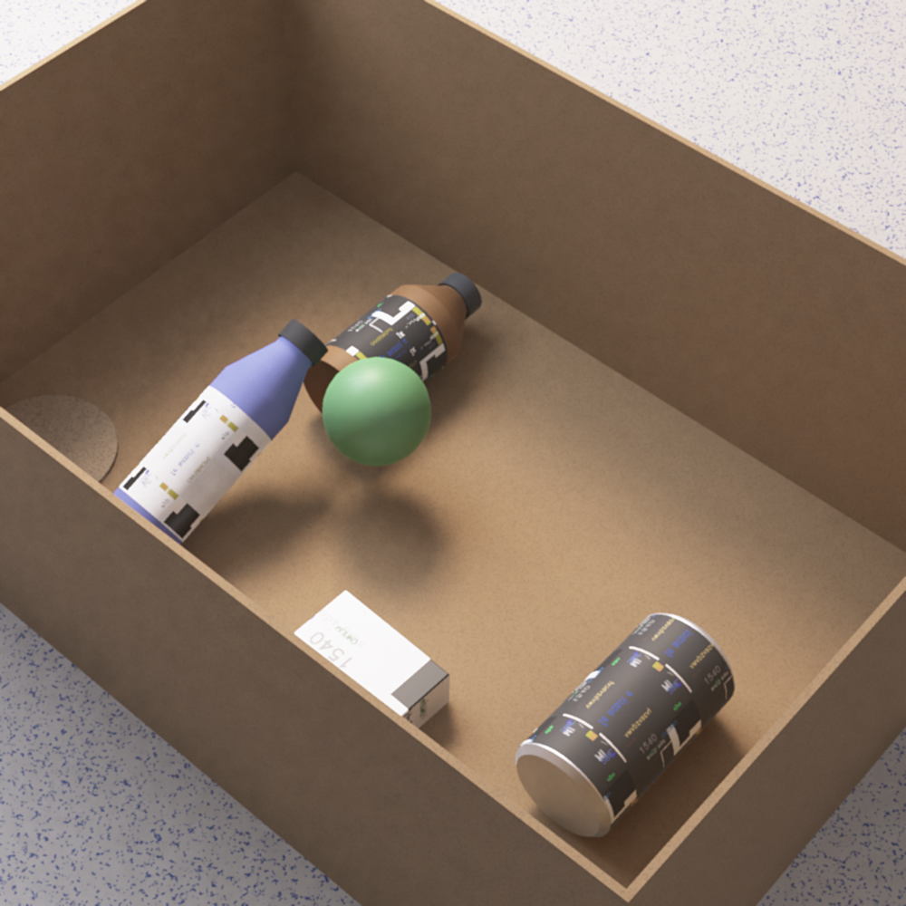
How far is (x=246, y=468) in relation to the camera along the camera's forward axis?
45.04 inches

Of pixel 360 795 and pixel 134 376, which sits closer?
pixel 360 795

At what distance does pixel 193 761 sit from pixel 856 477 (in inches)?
17.16

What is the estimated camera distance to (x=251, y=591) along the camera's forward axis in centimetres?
113.6

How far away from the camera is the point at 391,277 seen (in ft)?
4.291

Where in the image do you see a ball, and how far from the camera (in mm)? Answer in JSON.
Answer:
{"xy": [376, 411], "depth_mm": 1110}

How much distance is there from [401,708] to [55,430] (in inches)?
12.67

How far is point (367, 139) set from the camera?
129.0 cm

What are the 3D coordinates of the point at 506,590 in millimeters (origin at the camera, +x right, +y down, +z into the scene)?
(32, 84, 1138)

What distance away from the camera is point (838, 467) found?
1153 millimetres

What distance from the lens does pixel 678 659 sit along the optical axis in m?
1.029

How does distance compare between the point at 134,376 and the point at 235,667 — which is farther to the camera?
the point at 134,376

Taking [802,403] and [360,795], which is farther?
[802,403]

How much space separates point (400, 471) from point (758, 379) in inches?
9.21

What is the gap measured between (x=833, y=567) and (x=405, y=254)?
1.256 feet

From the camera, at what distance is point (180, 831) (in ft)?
3.396

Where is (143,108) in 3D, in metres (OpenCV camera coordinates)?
(-0.200, -0.223, 1.207)

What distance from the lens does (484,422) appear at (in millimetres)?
1223
